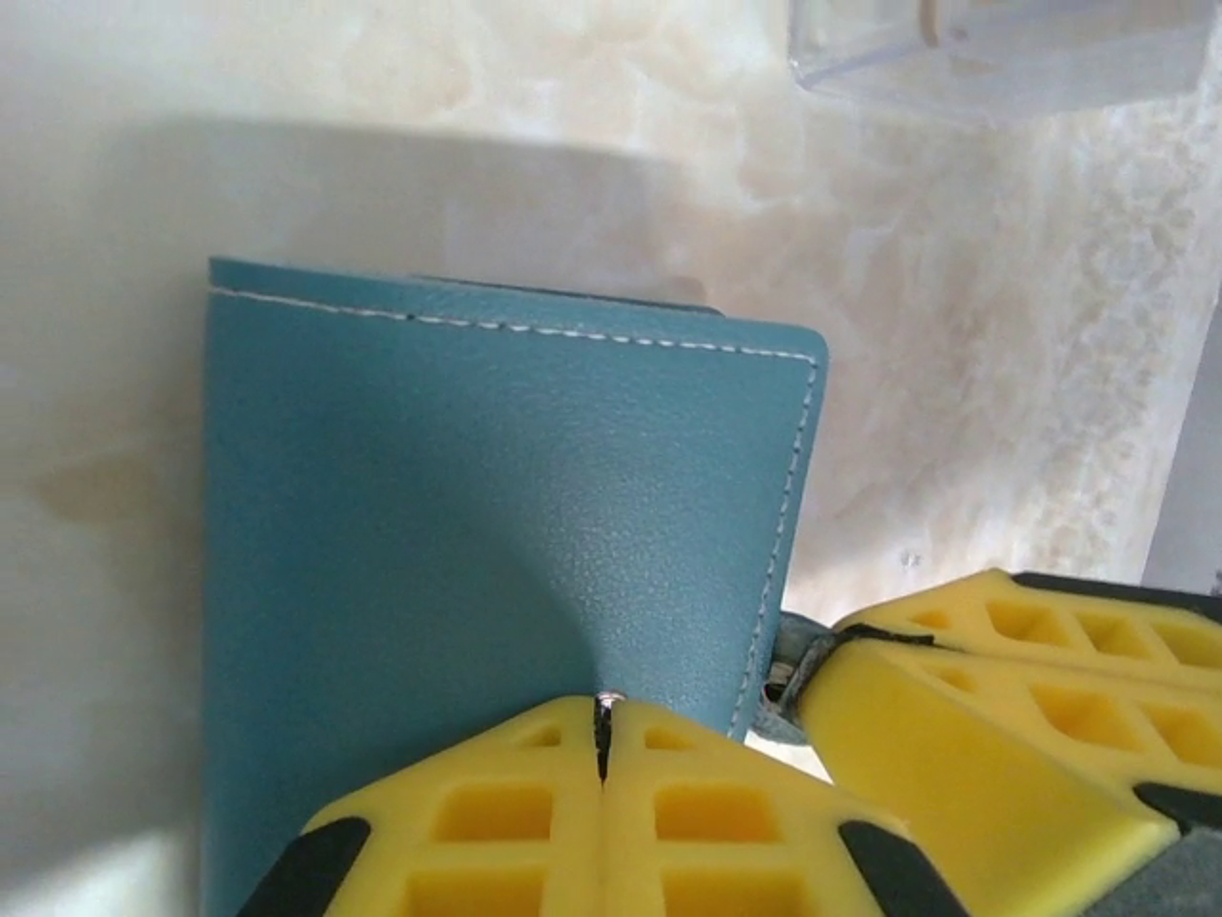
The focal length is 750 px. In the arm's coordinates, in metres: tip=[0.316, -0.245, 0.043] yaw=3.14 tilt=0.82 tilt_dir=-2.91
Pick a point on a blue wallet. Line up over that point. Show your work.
Blue wallet: pixel (493, 501)
Where the gripper would land: (470, 656)
Error right in the image ≈ -0.011 m (measured parallel to the ground, though from here the point appears right of the landing spot)
Error up in the image ≈ 0.033 m
Image right, in the arm's axes = (cos(yaw), sin(yaw)) = (cos(3.14), sin(3.14)) = (-1.000, 0.002)
Image up, in the arm's axes = (-sin(yaw), cos(yaw)) = (-0.002, -1.000)
Move = error right · image right + error up · image up = -0.011 · (-1.000, 0.002) + 0.033 · (-0.002, -1.000) = (0.011, -0.033) m
Goal = tip + move = (0.316, -0.245) + (0.011, -0.033) = (0.327, -0.278) m
Distance to move = √(0.011² + (-0.033)²) = 0.035 m
Lined up already (within 0.02 m)? 0.035 ≥ 0.02, so no
